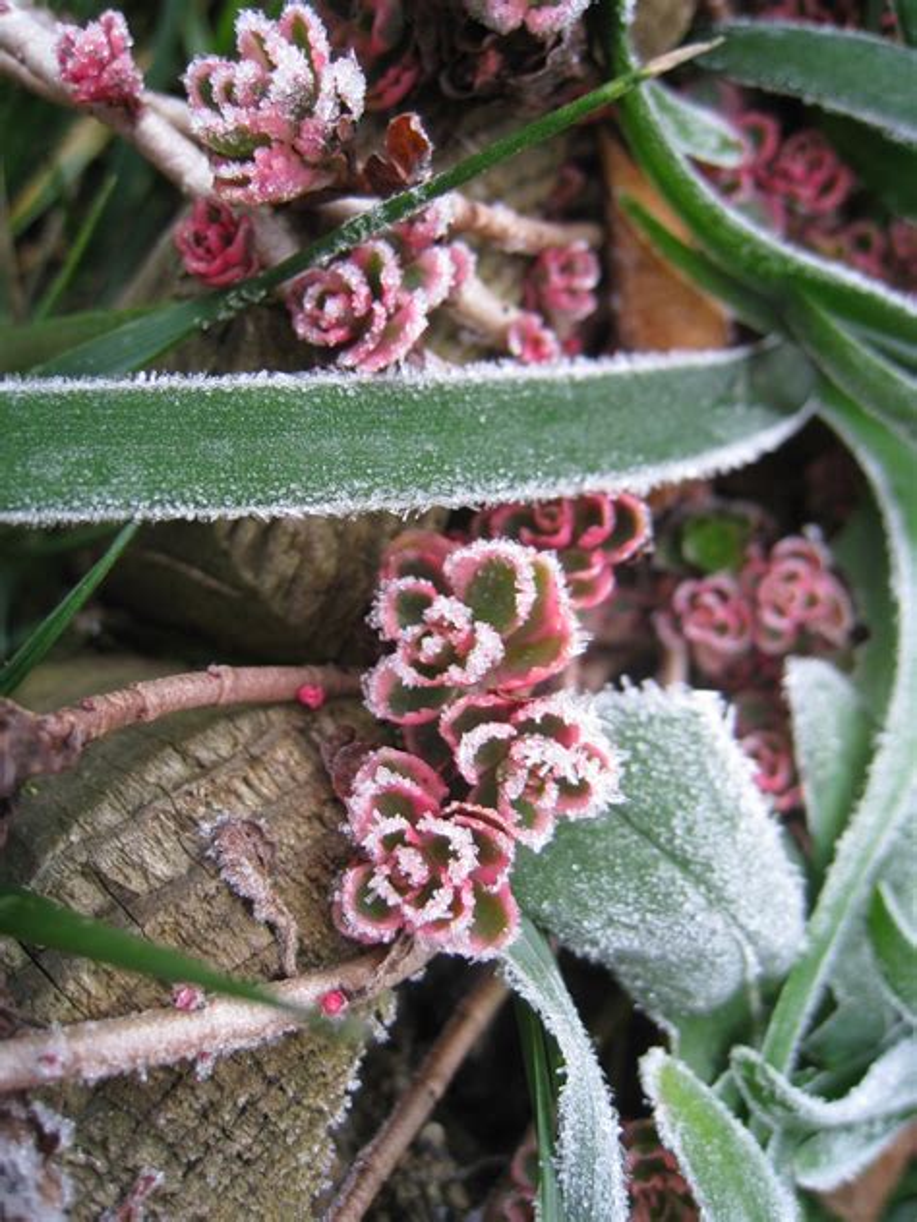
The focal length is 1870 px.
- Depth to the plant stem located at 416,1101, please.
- 19.0 centimeters.
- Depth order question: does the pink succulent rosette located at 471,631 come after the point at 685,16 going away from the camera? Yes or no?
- No.
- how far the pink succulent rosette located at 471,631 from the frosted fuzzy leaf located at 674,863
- 3.2 centimeters.
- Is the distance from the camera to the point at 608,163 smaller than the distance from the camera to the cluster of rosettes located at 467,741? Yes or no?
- No.
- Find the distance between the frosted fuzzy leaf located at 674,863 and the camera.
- 18.4 centimeters.
